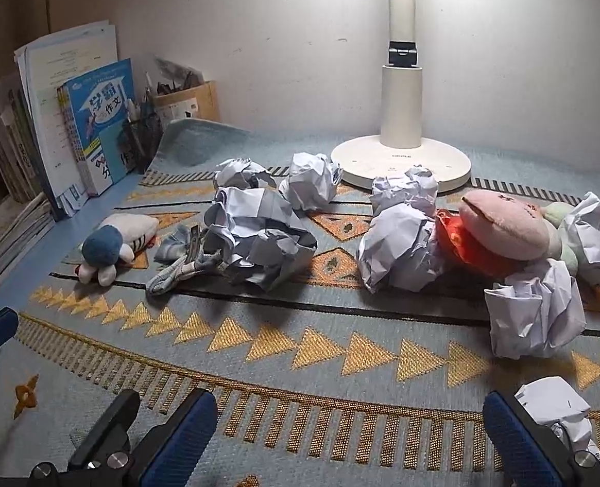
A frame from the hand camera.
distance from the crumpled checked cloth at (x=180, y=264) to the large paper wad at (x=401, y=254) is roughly 150 millimeters
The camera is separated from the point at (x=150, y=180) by 417 millimeters.
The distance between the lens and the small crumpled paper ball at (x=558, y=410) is 72 millimeters.
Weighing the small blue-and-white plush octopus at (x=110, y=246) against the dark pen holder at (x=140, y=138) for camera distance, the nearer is the small blue-and-white plush octopus.
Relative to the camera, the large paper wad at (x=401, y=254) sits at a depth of 158 millimeters.
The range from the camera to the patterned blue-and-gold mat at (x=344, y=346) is 158 millimeters.
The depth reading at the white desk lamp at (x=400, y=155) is 324 millimeters.
